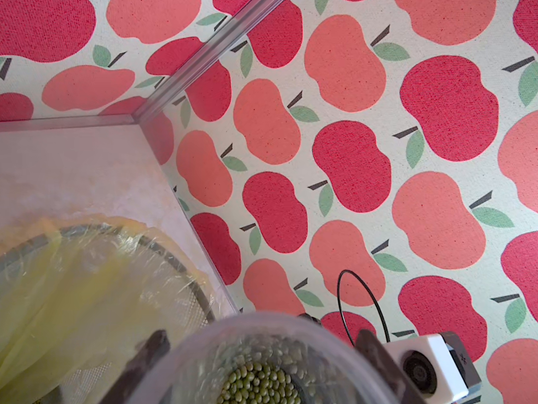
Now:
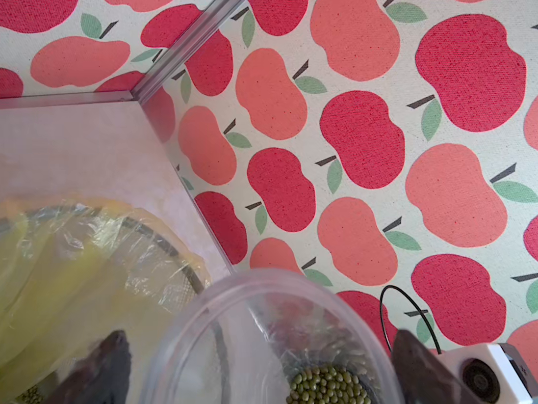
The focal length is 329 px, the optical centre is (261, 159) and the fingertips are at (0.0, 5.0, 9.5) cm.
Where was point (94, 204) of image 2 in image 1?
[116, 223]
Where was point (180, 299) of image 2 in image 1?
[187, 312]
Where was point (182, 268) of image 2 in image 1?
[189, 283]
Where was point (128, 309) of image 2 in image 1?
[140, 320]
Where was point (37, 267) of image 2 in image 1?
[63, 280]
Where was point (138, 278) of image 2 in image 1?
[151, 291]
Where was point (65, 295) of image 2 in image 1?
[84, 307]
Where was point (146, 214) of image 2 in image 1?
[159, 233]
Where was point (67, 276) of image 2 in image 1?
[88, 289]
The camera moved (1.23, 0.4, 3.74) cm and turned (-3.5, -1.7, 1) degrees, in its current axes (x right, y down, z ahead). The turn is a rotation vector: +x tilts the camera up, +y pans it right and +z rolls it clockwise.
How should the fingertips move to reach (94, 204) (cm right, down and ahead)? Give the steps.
Match in image 1: (116, 223)
Lens distortion: small
Corrected for the turn = (116, 223) rotated by (3.5, 1.7, -1) degrees = (130, 204)
Shift in x = 130 − 94 = 36 px
Pixels from centre = 130 − 261 = -131 px
Depth = (focal length × move right − pixels from centre × move ahead) / shift = (329 × 1.23 − (-131) × 3.74) / 36 = (404.67 − (-489.94)) / 36 = 894.61 / 36 = 24.9 cm
Right of the camera ≈ -12.7 cm
Down from the camera ≈ 3.2 cm
From the fingertips = (right, down, depth) − fingertips = (-12.7, 3.2, 24.9) − (0.0, 5.0, 9.5) = (-12.7, -1.8, 15.4) cm
Between the fingers? no
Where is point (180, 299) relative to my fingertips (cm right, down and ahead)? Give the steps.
Match in image 1: (187, 312)
Lens distortion: small
Corrected for the turn = (187, 312) rotated by (3.5, 1.7, -1) degrees = (201, 289)
Shift in x = 201 − 180 = 21 px
Pixels from centre = 201 − 261 = -60 px
Depth = (focal length × move right − pixels from centre × move ahead) / shift = (329 × 1.23 − (-60) × 3.74) / 21 = (404.67 − (-224.4)) / 21 = 629.07 / 21 = 30.0 cm
Right of the camera ≈ -7.4 cm
Down from the camera ≈ 12.0 cm
From the fingertips = (right, down, depth) − fingertips = (-7.4, 12.0, 30.0) − (0.0, 5.0, 9.5) = (-7.4, 7.0, 20.5) cm
Between the fingers? no
